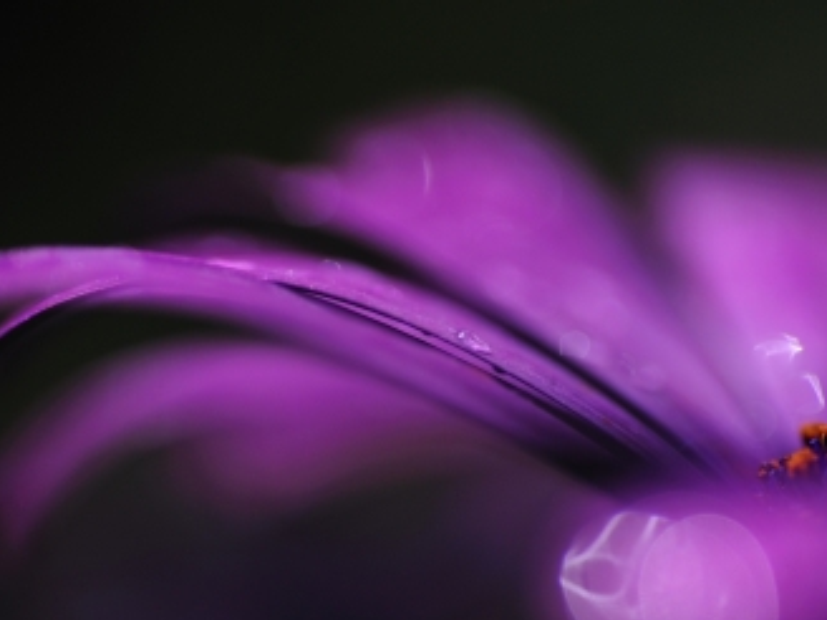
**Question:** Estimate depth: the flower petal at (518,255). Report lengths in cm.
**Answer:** 9.6

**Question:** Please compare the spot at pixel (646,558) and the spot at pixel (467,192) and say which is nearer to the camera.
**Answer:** spot at pixel (646,558)

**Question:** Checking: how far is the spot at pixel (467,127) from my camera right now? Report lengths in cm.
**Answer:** 10.8

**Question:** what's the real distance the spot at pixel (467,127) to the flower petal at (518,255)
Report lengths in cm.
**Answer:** 1.4

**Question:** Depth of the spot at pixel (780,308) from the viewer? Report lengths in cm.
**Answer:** 11.1

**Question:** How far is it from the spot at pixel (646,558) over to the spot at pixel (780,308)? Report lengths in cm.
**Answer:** 4.1

